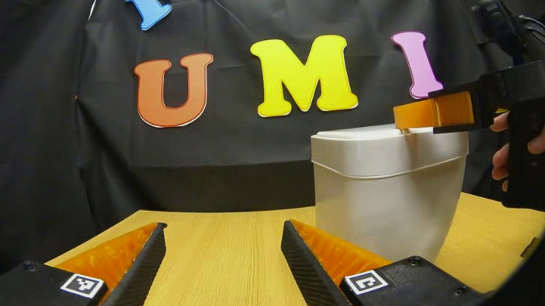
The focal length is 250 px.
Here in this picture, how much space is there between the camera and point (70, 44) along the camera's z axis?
1.967 feet

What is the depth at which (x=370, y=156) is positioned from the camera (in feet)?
0.76

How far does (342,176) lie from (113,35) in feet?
3.27

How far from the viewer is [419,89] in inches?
28.43

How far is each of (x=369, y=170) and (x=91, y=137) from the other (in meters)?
0.91

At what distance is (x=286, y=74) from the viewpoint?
2.470 ft

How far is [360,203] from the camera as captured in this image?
0.25m

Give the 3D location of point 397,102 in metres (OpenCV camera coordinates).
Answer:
(0.448, -0.181, 0.750)

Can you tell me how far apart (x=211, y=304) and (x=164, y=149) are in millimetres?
607

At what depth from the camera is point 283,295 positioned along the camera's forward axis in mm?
319

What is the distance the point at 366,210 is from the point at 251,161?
0.54 m

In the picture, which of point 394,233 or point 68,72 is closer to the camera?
point 394,233

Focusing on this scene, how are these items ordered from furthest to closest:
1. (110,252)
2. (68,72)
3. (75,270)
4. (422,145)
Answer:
(68,72) → (422,145) → (110,252) → (75,270)

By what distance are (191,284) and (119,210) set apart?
0.62 meters

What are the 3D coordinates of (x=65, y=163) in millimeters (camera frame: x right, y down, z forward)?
(-720, 70, 624)

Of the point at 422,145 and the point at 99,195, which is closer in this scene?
the point at 422,145

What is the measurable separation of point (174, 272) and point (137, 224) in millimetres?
277

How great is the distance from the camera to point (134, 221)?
58.1cm

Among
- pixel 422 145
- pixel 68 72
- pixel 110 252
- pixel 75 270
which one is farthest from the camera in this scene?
pixel 68 72

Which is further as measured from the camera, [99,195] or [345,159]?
[99,195]

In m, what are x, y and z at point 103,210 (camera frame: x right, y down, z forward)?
(-0.630, 0.278, 0.745)

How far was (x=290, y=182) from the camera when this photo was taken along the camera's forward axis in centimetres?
76.3

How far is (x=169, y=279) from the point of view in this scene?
0.34 meters
